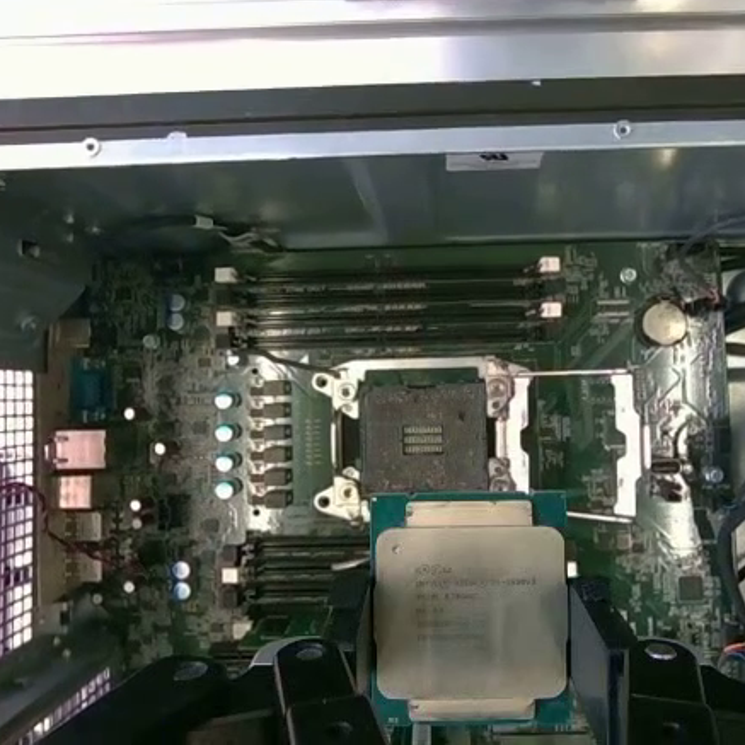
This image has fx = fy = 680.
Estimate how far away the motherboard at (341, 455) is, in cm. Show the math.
Real size ≈ 30.0 cm
Edge pixels: (53, 461), (726, 449)
Apparent size = √((726 - 53)² + (461 - 449)²) = 673 px
Depth = focal length × real size / apparent size = 680 × 30.0 / 673 = 30.3 cm
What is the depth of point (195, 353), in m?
0.322
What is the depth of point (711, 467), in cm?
31.3
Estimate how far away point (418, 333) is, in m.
0.319
